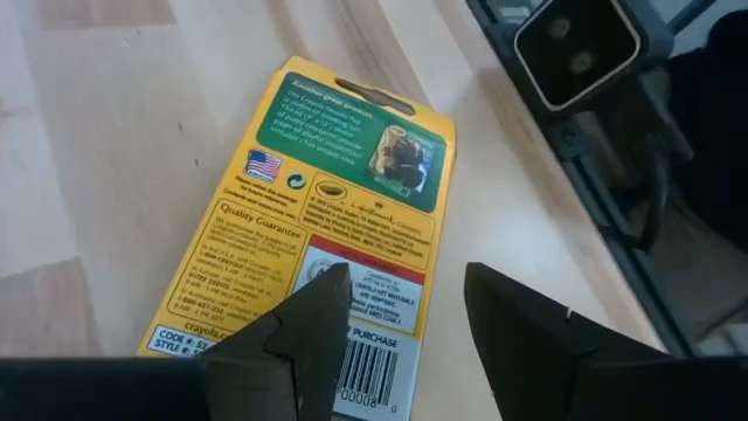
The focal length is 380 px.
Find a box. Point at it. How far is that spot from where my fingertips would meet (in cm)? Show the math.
Where the fingertips would meet: at (411, 280), depth ~ 11.0 cm
Box: at (331, 194), depth ~ 11.0 cm
Ahead = object depth - fingertip depth = 11.0 - 11.0 = 0.0 cm
Right of the fingertips ~ -2.3 cm
Down from the fingertips ~ -2.5 cm
Total distance = sqrt(ahead**2 + right**2 + down**2) = sqrt(0.0**2 + (-2.3)**2 + (-2.5)**2) = 3.4 cm
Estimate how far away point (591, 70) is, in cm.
15.3
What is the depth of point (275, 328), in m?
0.07
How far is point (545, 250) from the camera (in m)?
0.14
